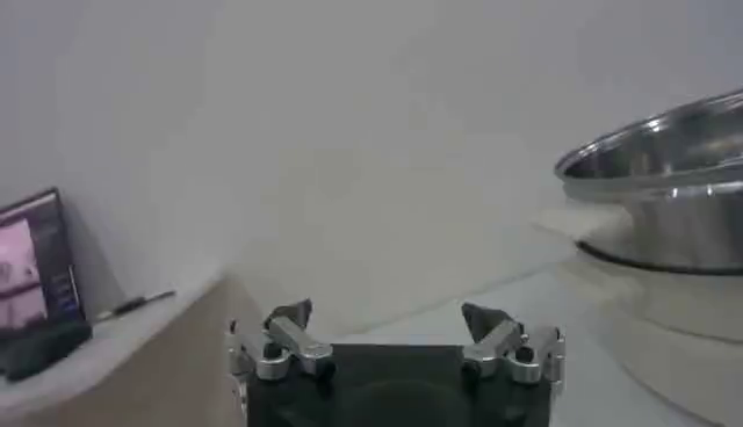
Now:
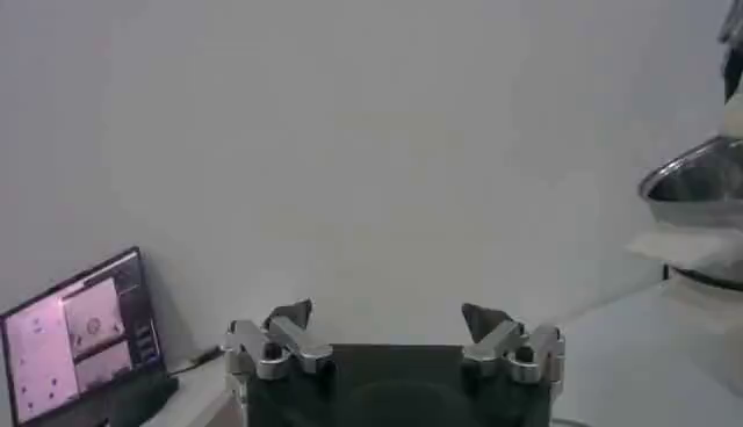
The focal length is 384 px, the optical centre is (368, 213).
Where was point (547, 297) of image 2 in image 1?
[474, 267]
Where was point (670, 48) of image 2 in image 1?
[612, 34]
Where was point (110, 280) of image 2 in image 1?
[25, 222]
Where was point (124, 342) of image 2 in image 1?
[39, 289]
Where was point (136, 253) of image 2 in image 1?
[55, 195]
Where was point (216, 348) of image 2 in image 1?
[140, 299]
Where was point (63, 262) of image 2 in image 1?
out of view
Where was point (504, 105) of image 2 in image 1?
[451, 73]
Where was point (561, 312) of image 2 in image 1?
[486, 282]
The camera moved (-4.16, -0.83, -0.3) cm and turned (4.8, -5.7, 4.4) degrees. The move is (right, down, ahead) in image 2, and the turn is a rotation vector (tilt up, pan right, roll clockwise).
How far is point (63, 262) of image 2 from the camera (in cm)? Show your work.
In image 1: out of view, so can't triangulate
Estimated depth ≈ 75.9 cm
